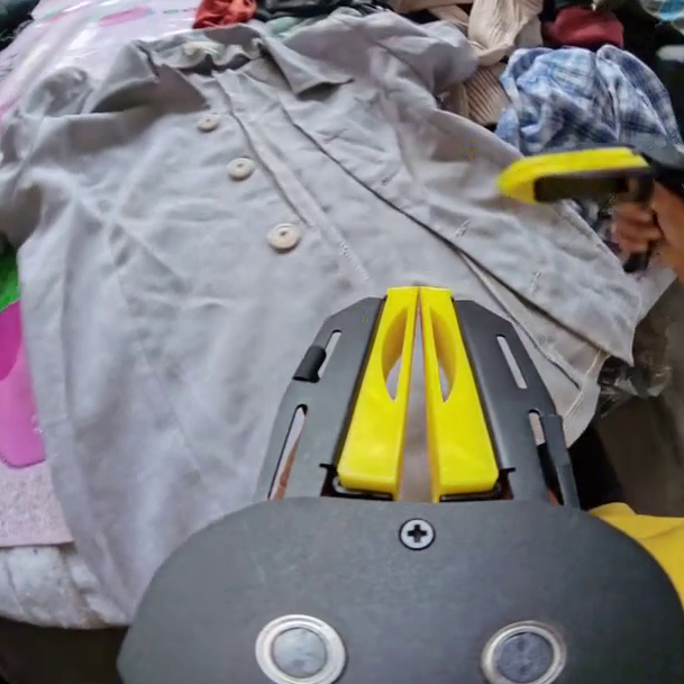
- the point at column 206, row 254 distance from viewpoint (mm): 238
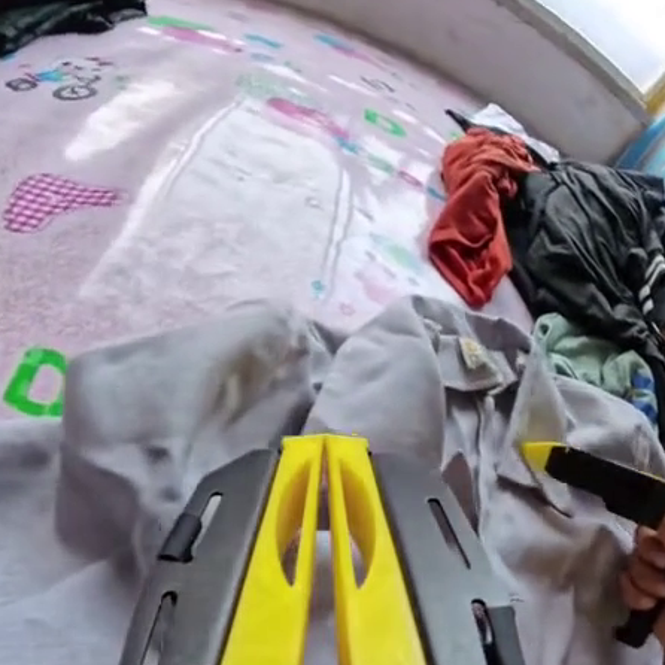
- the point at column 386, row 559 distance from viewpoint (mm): 76
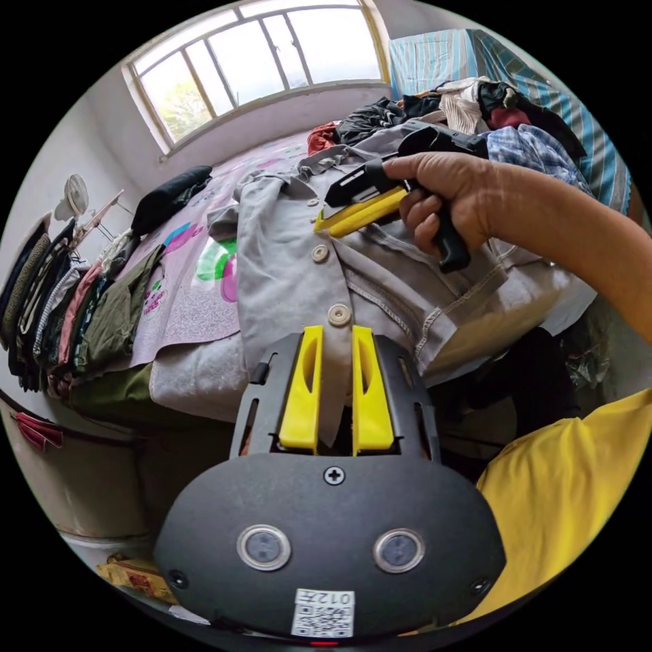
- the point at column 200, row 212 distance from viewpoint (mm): 549
